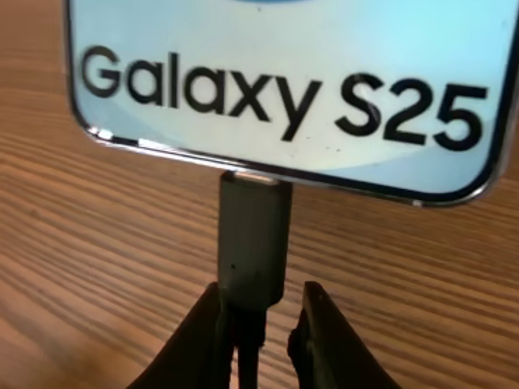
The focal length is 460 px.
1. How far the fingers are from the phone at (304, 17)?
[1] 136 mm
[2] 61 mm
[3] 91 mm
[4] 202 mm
2
